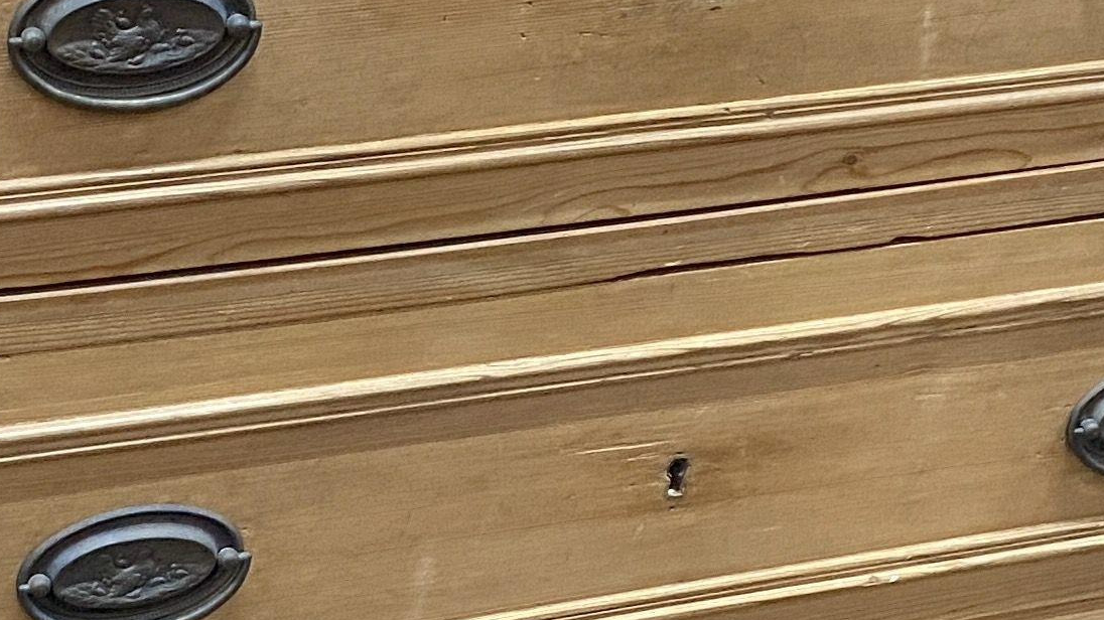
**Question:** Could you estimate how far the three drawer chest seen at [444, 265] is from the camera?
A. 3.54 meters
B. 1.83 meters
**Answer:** B

